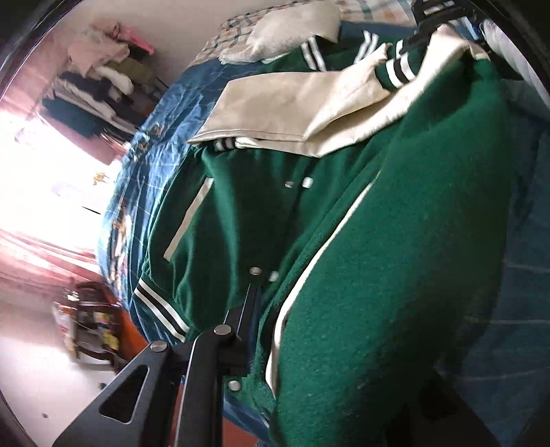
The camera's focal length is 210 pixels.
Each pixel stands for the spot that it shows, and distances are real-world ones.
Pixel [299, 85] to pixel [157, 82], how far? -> 1832 mm
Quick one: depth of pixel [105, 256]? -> 524 mm
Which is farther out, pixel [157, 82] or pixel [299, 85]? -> pixel [157, 82]
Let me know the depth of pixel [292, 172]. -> 282 mm
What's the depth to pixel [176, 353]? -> 61 mm
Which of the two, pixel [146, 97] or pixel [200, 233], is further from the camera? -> pixel [146, 97]
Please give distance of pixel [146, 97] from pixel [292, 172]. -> 1908 mm
